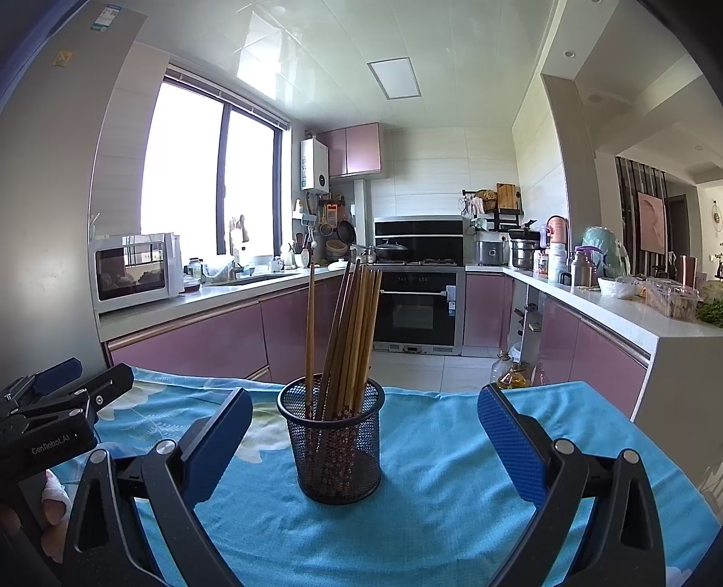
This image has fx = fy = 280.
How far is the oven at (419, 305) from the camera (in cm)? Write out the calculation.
Actual size ≈ 77.5 cm
Opposite edges: (417, 352), (422, 266)
Apparent size = √((422 − 417)² + (352 − 266)²) = 86 px
Depth = focal length × actual size ÷ apparent size = 280 × 77.5 ÷ 86 = 252.3 cm
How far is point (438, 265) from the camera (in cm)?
225.9
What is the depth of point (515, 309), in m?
1.808
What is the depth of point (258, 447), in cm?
28.1
